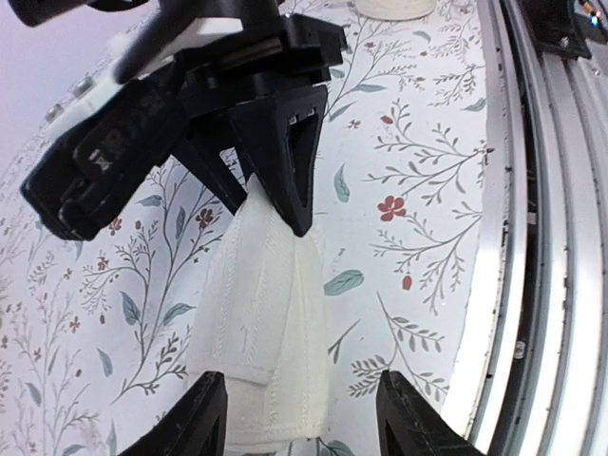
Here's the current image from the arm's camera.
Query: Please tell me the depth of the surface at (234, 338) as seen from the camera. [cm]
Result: It's about 12.3cm away.
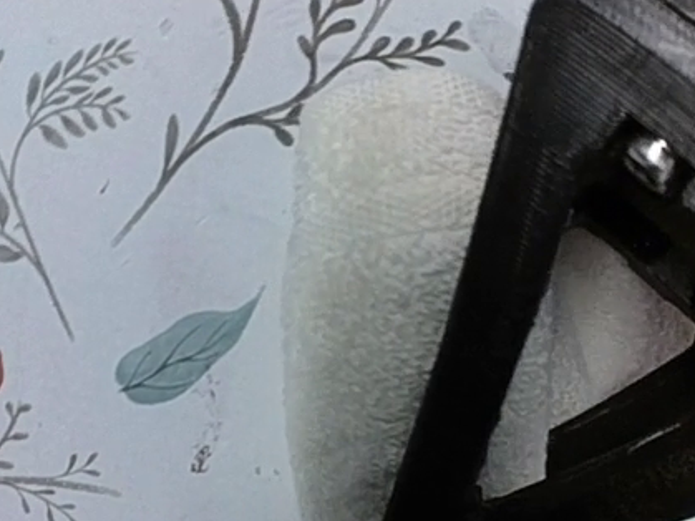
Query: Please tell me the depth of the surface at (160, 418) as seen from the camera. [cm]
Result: It's about 9.7cm away.
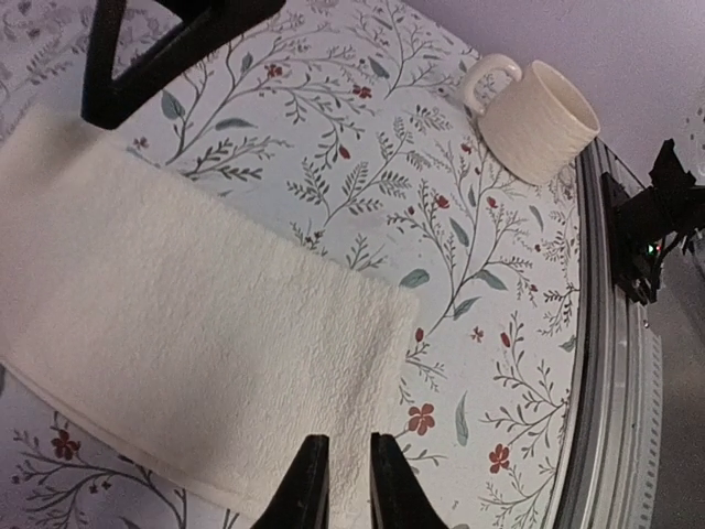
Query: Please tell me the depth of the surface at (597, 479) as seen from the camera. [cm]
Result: It's about 21.4cm away.
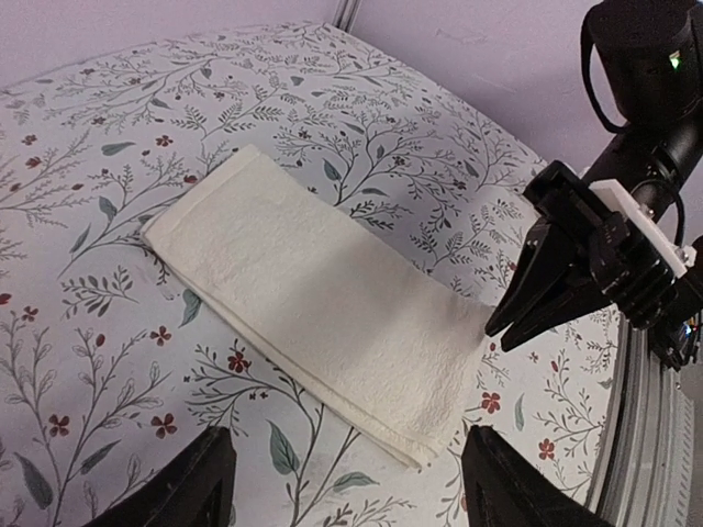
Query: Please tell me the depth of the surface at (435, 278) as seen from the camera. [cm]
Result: It's about 30.3cm away.
